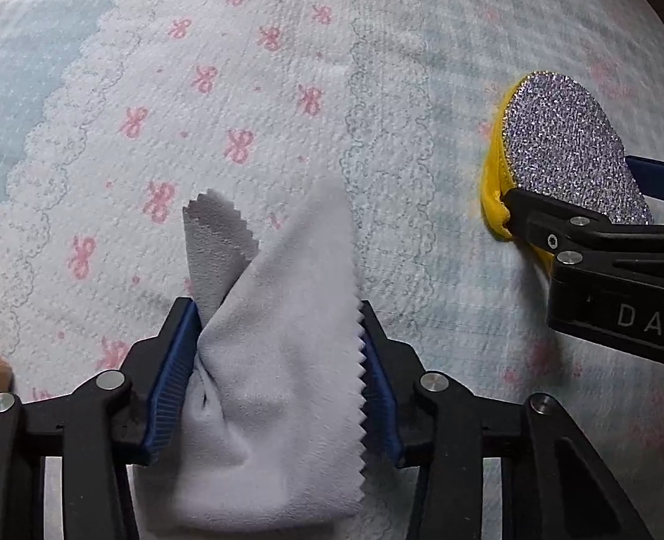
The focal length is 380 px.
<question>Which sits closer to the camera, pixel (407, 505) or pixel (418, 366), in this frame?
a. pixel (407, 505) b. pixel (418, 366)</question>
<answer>b. pixel (418, 366)</answer>
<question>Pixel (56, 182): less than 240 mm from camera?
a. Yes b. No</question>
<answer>a. Yes</answer>
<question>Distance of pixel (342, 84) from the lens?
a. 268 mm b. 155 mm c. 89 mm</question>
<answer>b. 155 mm</answer>
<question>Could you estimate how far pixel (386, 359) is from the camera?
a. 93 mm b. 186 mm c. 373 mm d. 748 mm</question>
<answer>a. 93 mm</answer>
